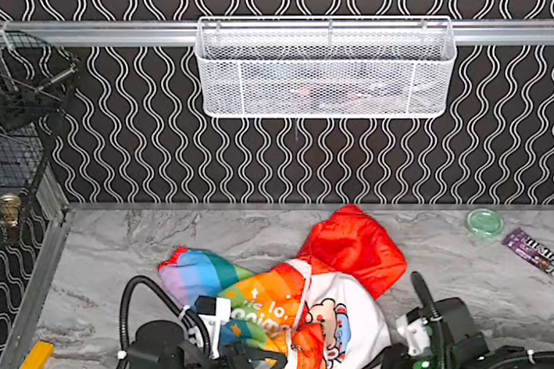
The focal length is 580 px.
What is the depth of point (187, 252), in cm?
112.4
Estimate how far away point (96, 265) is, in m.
1.133
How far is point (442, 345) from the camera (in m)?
0.773
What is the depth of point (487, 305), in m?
1.069
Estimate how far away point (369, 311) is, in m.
1.006
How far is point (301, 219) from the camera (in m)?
1.209
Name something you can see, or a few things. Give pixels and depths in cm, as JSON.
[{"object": "yellow block", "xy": [35, 363], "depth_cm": 98.7}, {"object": "green round lid", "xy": [484, 222], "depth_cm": 118.7}, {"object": "purple snack wrapper", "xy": [519, 241], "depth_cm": 114.8}, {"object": "brass fitting in basket", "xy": [9, 204], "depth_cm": 81.9}]
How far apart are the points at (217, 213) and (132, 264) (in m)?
0.207
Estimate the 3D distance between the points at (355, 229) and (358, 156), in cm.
14.8
